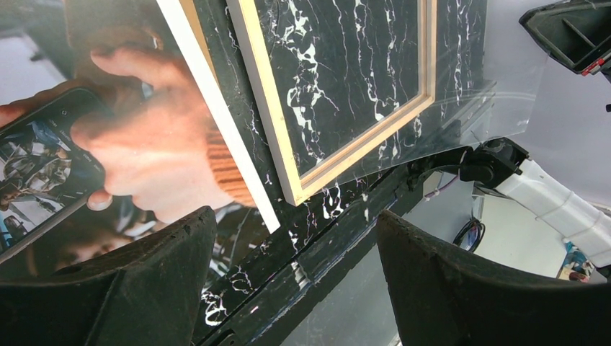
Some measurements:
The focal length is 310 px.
- For pixel (552, 75) and pixel (97, 103), which is farther from the camera? Tell me briefly.
- Pixel (552, 75).
- More than 9.8 centimetres between the camera and pixel (31, 130)?
- Yes.
- Depth to pixel (106, 292), please. I need it in centimetres. A rough figure will do. Tell me briefly.
- The camera is 7 centimetres from pixel (106, 292).
- Estimate the distance between the camera and pixel (398, 15). I need it in centimetres. A rough figure will do. Tell me briefly.
- I'd say 44 centimetres.
- how much behind pixel (492, 280) is pixel (306, 202)
I need it in centimetres. A rough figure will do. Tell me briefly.
- 36 centimetres.
- How much is the distance from pixel (492, 280) to pixel (106, 292)? I need it in centimetres. A rough figure will do. Tell me briefly.
- 8 centimetres or so.
